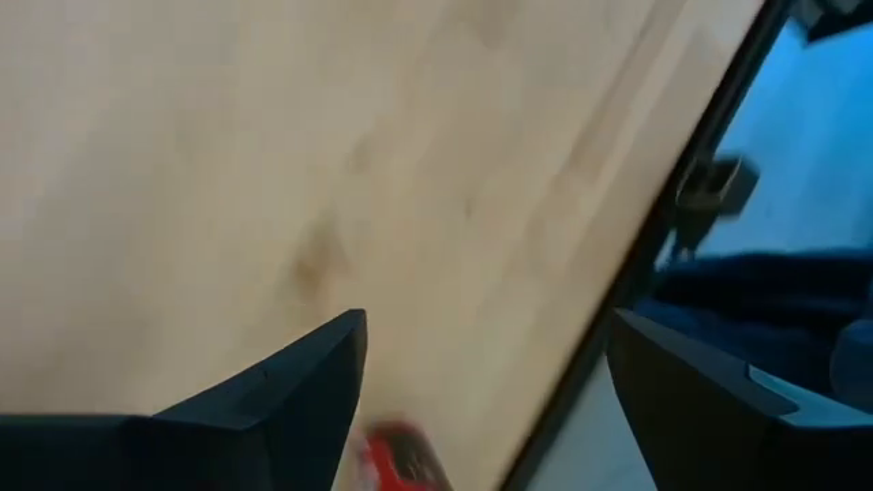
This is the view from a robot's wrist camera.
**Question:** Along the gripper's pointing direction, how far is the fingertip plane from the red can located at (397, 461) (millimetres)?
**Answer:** Still 117 millimetres.

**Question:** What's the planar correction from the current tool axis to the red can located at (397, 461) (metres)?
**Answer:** It's 0.037 metres to the left and 0.163 metres down in the gripper's frame.

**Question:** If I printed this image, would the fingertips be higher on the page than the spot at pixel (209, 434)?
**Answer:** Yes.

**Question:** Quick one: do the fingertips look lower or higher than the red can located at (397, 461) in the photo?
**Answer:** In the photo, the fingertips appear higher than the red can located at (397, 461).

